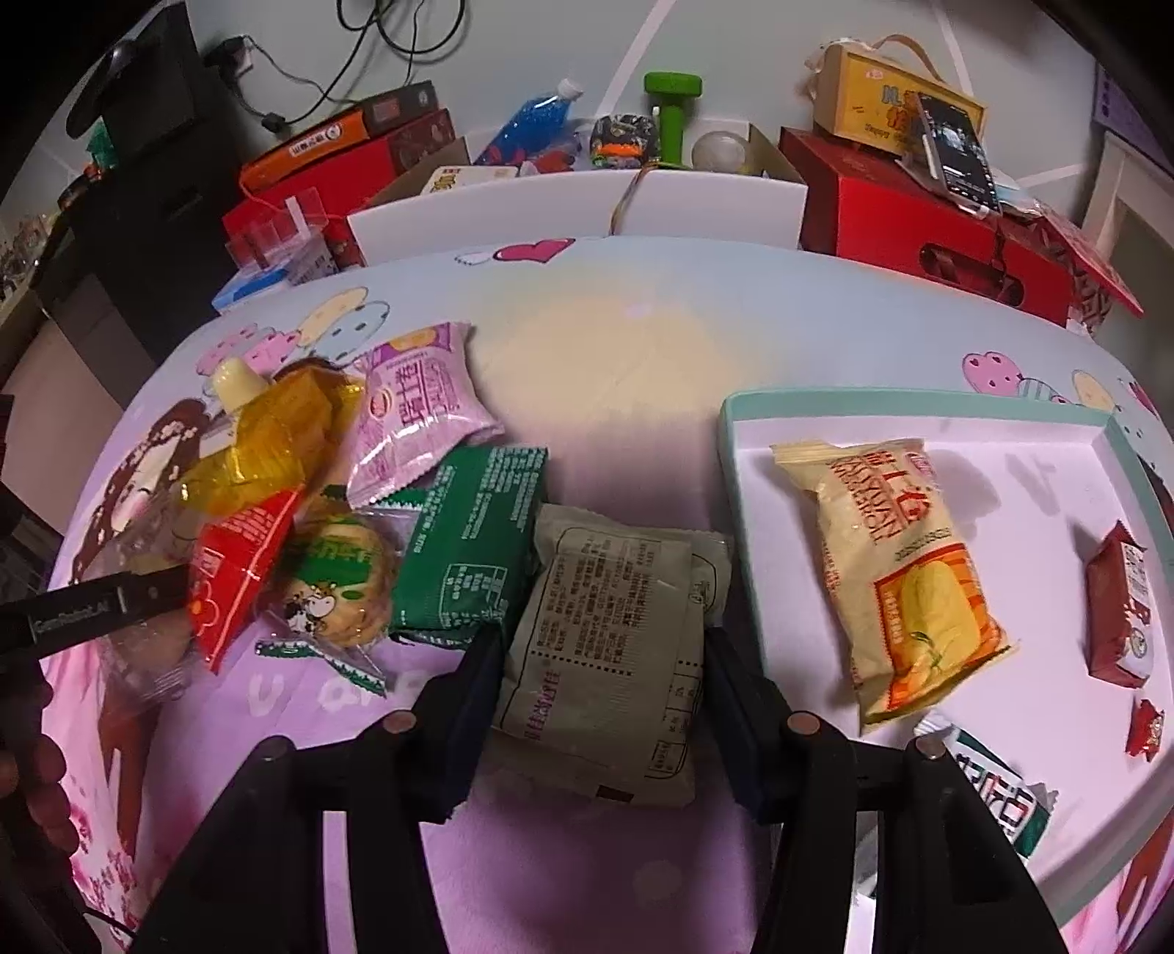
**Looking at this photo, what's the depth of the tray in cm? Roughly is fine. Don't use digits.**
Sixteen centimetres

**the grey-green packet how wide
I need it in cm. Roughly is fine. Don't use digits.**
Five centimetres

**Tell me which of the grey-green packet and the tablecloth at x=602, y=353 sits nearer to the lens.**
The grey-green packet

